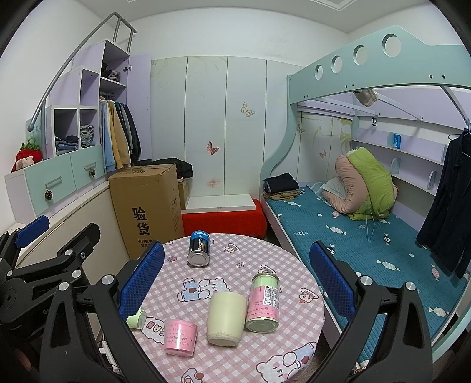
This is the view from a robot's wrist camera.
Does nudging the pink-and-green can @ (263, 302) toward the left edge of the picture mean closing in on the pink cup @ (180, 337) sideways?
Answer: yes
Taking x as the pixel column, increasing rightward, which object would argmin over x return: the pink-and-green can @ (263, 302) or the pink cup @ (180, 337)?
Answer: the pink cup
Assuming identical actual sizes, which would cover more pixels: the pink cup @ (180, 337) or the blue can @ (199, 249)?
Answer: the pink cup
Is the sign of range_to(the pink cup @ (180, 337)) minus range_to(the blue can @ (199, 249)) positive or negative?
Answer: negative
